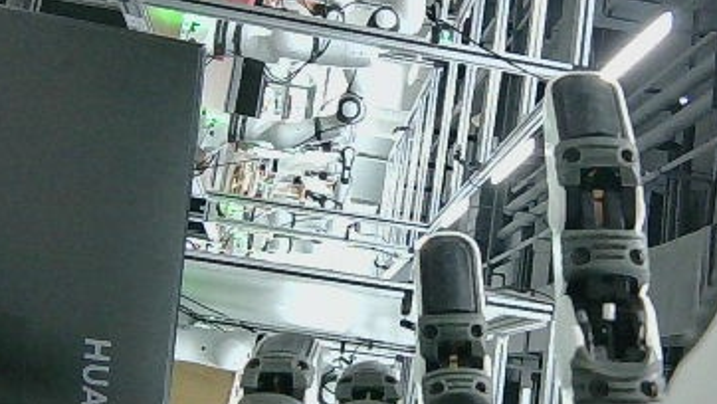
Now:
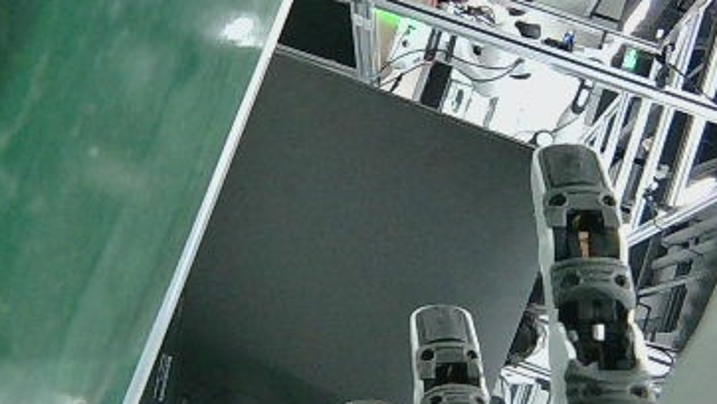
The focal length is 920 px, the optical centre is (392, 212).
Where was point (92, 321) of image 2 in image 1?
out of view
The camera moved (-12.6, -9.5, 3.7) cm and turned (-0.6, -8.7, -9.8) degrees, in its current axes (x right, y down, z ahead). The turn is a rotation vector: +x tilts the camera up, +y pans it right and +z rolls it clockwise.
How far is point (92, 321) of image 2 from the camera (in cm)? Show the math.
Same point in image 1: out of view, so can't triangulate
Depth: about 19.6 cm
